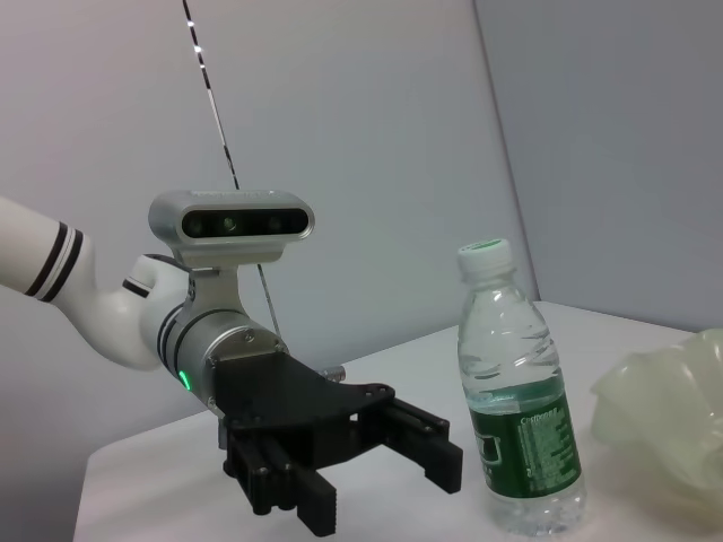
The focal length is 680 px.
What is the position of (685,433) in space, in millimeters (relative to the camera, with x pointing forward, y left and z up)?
(471, -215, -109)

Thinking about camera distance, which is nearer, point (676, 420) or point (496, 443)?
point (496, 443)

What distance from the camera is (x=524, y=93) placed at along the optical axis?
83.3cm

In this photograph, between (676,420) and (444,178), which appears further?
(444,178)

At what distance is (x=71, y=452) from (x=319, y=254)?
370mm

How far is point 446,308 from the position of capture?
0.920 m

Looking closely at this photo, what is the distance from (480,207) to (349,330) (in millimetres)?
239

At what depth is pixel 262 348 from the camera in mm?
393

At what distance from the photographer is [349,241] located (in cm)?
88.1

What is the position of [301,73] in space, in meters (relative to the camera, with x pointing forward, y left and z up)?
(0.843, 0.083, 0.245)

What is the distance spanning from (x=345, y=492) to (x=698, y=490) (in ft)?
0.826

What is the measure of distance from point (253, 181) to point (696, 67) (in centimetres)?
49.7

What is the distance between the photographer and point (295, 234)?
394mm

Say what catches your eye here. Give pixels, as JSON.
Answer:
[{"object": "clear bottle", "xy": [521, 418]}]

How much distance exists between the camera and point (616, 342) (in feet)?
2.313

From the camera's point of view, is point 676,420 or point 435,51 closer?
point 676,420

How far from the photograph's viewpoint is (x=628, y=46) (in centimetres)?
65.9

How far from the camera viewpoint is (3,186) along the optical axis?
768mm
